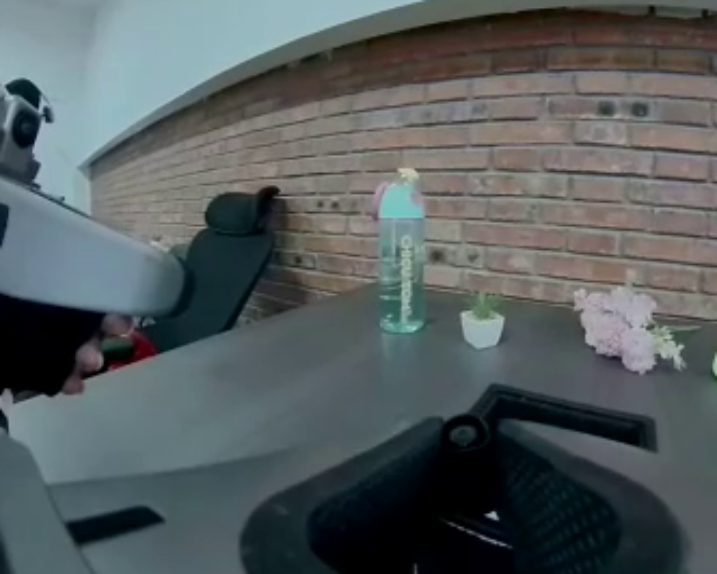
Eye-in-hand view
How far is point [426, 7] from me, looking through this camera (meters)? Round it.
0.59 m

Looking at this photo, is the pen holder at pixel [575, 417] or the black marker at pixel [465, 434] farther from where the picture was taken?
the pen holder

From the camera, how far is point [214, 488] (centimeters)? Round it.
27 cm

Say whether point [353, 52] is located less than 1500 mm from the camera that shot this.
yes

